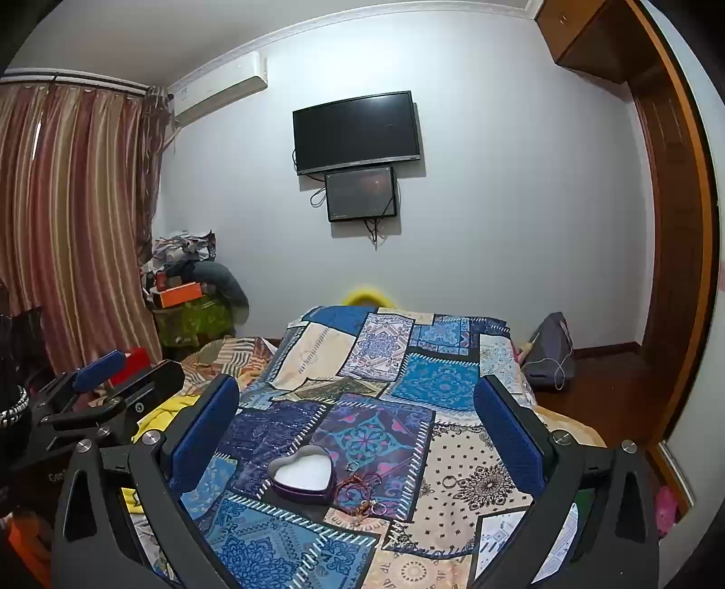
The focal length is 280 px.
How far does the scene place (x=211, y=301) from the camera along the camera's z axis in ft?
5.670

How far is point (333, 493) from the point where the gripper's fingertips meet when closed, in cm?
30.7

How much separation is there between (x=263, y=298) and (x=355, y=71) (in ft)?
5.462

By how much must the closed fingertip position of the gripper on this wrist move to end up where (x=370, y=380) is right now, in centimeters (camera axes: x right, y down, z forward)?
(4.3, 17.3, 58.1)

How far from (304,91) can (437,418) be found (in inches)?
75.45

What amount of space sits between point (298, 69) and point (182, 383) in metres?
2.063

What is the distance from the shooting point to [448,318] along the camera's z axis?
95.7 cm

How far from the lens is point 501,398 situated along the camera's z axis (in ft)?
0.306

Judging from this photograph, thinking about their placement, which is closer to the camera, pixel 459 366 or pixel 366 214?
pixel 459 366

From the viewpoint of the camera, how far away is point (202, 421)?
0.080 metres

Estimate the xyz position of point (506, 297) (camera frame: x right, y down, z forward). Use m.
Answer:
(0.917, -0.016, 1.501)

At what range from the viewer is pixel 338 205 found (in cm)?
153.2

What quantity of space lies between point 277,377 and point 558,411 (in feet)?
4.404

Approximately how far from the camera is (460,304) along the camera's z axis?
1.588 m

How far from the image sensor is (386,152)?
139.0 cm

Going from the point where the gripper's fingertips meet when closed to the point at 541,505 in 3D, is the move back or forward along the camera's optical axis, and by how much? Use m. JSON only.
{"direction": "back", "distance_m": 0.085}

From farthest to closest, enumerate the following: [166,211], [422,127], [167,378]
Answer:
[166,211]
[422,127]
[167,378]

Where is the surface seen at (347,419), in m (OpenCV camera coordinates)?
(-0.011, 0.220, 0.482)

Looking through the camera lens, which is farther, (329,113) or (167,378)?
(329,113)

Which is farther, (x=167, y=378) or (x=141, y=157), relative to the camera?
(x=141, y=157)

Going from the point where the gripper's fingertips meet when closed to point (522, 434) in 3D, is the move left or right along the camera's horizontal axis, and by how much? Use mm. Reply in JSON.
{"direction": "right", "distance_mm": 56}

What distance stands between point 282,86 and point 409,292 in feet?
5.383

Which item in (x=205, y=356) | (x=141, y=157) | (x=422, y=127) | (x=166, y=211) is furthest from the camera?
(x=166, y=211)

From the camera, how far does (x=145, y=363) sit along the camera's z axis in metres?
1.087

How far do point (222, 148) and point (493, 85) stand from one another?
74.39 inches

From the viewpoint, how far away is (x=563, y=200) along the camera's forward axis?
1.243 meters

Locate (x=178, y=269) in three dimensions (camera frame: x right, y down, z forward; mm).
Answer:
(-1119, -194, 1537)
